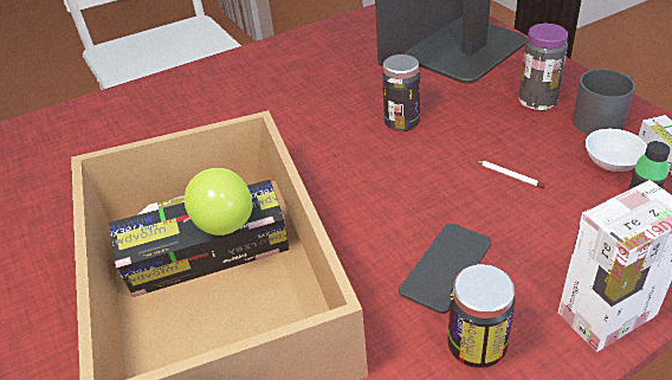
The jar at 543,66 is at a depth of 38.8 inches.
The point at 196,136 is at a depth of 34.2 inches.
The box at 191,250 is at a depth of 30.5 inches.
The bowl at 614,149 is at a depth of 37.1 inches.
The point at 594,243 is at a depth of 24.4 inches.
